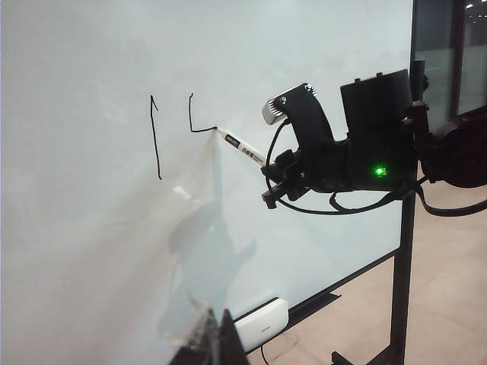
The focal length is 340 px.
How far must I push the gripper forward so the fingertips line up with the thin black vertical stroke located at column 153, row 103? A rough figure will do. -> 40 cm
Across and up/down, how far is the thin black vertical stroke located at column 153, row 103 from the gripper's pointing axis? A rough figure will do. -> Left 13 cm, down 5 cm
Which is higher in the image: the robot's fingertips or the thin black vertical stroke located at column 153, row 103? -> The thin black vertical stroke located at column 153, row 103
